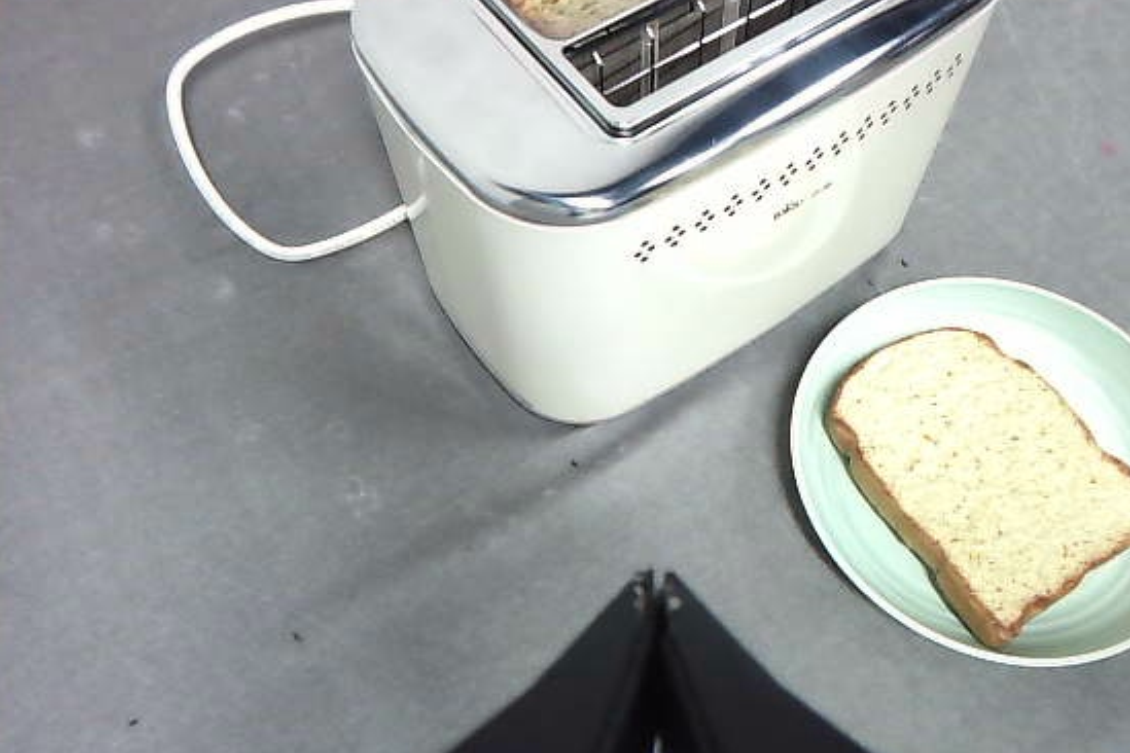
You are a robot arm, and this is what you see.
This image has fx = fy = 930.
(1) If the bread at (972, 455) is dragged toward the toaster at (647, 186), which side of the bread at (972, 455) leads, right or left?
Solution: left
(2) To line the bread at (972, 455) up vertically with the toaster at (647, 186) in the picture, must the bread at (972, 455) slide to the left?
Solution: yes
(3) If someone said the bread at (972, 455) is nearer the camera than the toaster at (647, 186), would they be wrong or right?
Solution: wrong
